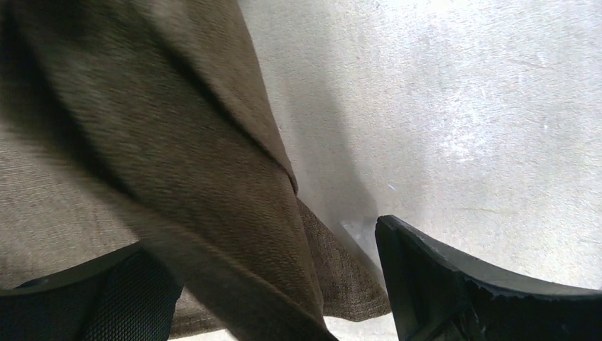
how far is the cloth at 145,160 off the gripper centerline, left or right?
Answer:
4.1 centimeters to the left
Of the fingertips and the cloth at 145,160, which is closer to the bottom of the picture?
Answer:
the fingertips
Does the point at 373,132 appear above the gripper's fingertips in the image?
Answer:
yes
